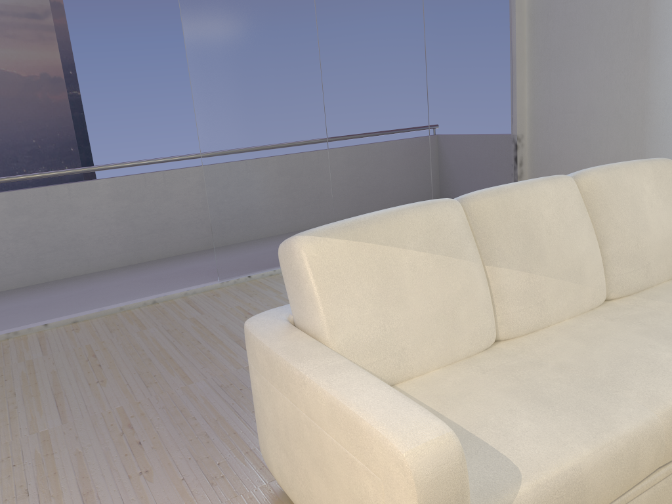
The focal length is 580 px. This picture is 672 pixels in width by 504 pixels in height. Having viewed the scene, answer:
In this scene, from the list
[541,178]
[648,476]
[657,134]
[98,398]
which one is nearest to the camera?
[648,476]

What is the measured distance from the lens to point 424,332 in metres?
1.73

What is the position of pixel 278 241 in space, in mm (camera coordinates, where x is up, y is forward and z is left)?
(76, 4357, 430)

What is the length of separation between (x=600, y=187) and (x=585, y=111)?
3024mm

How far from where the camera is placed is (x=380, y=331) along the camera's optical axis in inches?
65.5

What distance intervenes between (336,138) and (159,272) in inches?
68.4

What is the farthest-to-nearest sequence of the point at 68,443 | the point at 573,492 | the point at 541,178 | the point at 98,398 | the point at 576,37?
the point at 576,37 → the point at 98,398 → the point at 68,443 → the point at 541,178 → the point at 573,492

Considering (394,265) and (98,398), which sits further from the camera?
(98,398)

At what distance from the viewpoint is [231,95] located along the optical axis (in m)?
3.99

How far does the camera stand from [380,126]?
183 inches

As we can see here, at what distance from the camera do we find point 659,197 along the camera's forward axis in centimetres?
236

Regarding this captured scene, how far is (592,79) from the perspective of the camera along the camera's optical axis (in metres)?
4.78

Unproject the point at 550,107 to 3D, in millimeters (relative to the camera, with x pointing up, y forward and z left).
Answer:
(1288, 5182, -1914)

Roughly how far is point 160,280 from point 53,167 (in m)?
6.33

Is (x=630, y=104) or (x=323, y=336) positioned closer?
(x=323, y=336)

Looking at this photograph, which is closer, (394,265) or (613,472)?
(613,472)

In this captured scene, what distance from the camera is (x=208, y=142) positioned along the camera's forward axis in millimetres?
3959

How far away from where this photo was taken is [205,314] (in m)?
3.61

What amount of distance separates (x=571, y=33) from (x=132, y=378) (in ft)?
14.3

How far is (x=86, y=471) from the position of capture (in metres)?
2.07

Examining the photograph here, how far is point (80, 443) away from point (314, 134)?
2.78 metres

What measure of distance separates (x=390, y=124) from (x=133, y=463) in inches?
133

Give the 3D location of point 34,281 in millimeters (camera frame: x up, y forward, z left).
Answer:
(-228, 4549, 2357)
